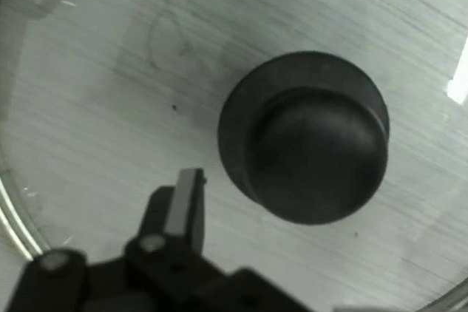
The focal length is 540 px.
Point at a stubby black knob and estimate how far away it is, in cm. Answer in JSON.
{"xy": [304, 114], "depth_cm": 16.6}
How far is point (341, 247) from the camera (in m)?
0.248
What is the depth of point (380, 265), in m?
0.253
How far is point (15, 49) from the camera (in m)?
0.212
